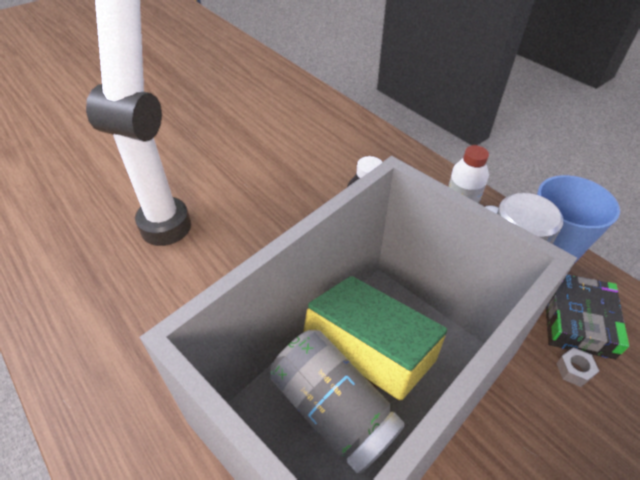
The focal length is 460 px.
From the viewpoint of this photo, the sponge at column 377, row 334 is 0.41m away.
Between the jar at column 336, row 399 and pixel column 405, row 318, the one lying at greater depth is pixel column 405, row 318.
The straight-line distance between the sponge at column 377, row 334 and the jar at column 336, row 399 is 0.07m.
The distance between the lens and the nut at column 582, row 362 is 0.51m.
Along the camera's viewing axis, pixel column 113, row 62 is 0.47m out.
